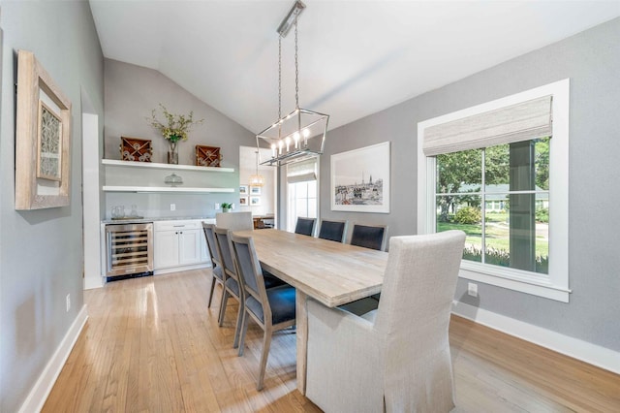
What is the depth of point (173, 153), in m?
4.633
